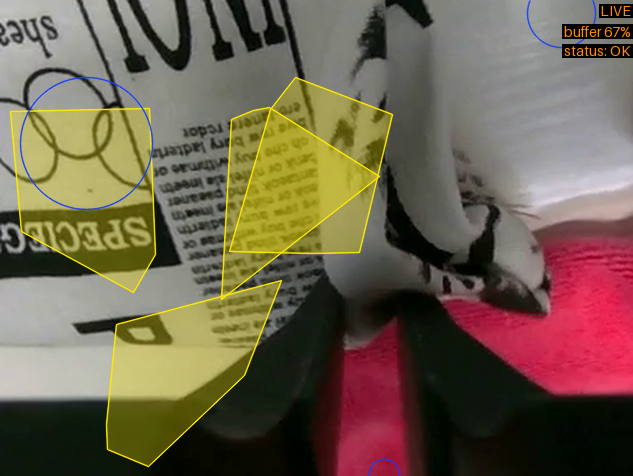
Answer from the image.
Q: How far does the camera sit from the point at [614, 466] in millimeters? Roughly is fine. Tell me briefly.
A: It's about 31 mm away.
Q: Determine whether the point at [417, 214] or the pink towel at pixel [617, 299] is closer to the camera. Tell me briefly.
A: The point at [417, 214] is in front.
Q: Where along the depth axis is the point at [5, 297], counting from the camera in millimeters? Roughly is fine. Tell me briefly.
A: Maybe 158 mm.
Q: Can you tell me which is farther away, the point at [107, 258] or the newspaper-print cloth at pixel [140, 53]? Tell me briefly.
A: The point at [107, 258] is the more distant one.
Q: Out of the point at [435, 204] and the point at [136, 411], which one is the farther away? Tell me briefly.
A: I'd go with the point at [435, 204].
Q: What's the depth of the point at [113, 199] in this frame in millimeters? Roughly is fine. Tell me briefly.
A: Maybe 141 mm.
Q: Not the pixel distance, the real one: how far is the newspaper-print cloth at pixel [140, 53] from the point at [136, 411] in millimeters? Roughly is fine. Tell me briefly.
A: Estimated: 102 mm.
